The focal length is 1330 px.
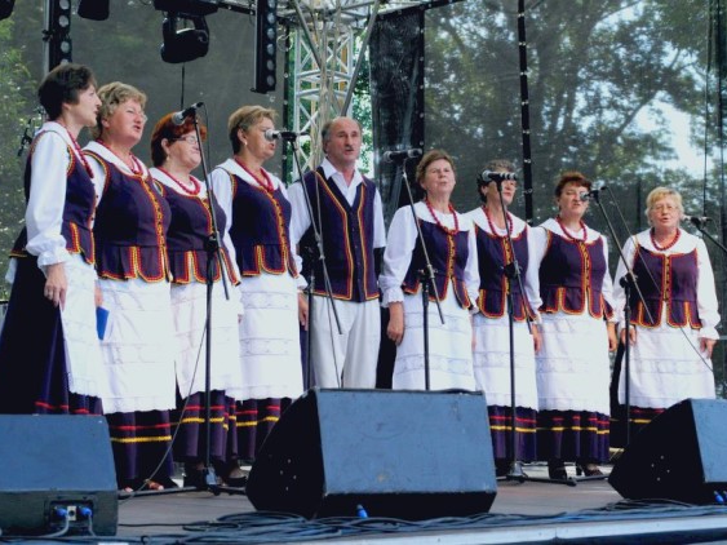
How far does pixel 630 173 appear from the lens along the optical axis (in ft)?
28.6

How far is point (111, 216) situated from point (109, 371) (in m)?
0.60

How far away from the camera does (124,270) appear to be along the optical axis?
5170 millimetres

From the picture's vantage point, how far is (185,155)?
5.63 m

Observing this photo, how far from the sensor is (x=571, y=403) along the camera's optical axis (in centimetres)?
701

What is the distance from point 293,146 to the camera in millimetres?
5389

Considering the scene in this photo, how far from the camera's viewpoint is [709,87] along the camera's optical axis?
839cm

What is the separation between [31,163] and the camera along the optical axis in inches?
190

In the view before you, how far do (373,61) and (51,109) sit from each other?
4.85 metres

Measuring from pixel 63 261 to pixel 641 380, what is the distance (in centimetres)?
373

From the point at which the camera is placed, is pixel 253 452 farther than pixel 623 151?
No

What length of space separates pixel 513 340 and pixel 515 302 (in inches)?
13.8

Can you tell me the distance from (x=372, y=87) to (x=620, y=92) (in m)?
1.83

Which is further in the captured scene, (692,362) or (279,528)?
(692,362)

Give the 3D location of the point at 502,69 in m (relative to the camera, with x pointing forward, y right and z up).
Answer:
(9.08, 0.95, 1.39)

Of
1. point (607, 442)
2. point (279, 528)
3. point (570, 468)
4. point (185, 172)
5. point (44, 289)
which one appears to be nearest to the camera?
point (279, 528)

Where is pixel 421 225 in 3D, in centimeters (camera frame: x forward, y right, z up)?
(663, 29, 24)

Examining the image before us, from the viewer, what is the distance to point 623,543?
3.60m

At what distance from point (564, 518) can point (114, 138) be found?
8.37 feet

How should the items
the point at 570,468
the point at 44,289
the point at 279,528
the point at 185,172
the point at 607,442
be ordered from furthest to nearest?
the point at 570,468 > the point at 607,442 > the point at 185,172 > the point at 44,289 > the point at 279,528

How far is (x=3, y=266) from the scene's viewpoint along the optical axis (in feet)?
38.1

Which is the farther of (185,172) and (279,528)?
(185,172)

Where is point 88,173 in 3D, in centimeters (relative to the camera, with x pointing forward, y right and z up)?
(496, -103, 37)
